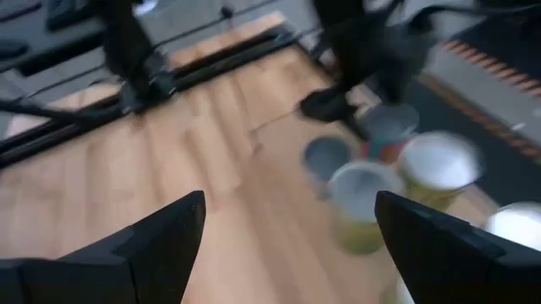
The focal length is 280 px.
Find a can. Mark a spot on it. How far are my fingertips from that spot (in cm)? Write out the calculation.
Where the fingertips would meet: pixel (295, 201), depth ≈ 10.9 cm
Can: pixel (440, 164), depth ≈ 27.5 cm
Forward = object depth - fingertip depth = 27.5 - 10.9 = 16.6 cm
Right of the fingertips ≈ 16.2 cm
Down from the fingertips ≈ -0.9 cm
Straight-line distance = √(forward² + right² + down²) = √(16.6² + 16.2² + (-0.9)²) = 23.2 cm
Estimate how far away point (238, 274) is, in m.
0.380
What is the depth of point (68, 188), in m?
0.530
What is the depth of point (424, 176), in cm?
26.6
